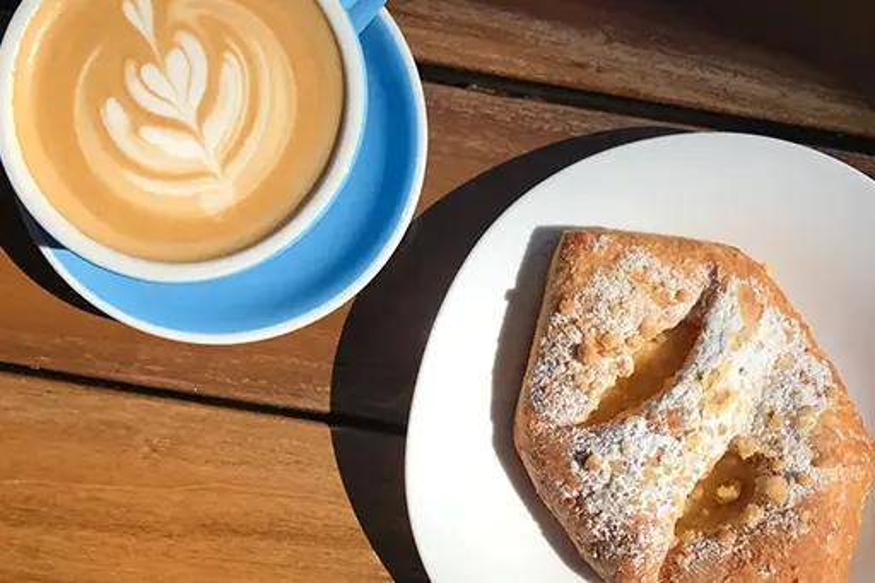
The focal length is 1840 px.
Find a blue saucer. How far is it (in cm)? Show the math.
Pixel: (306, 257)
Edges: (149, 332), (426, 134)
Span in pixels = √((426 - 149)² + (332 - 134)²) = 340 px
Real span ≈ 12.2 cm
Distance from the camera = focal length · real span / span in pixels = 1840 · 12.2 / 340 = 66.0 cm
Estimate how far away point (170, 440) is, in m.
0.691
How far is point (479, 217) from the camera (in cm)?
69.7
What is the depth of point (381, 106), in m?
0.661
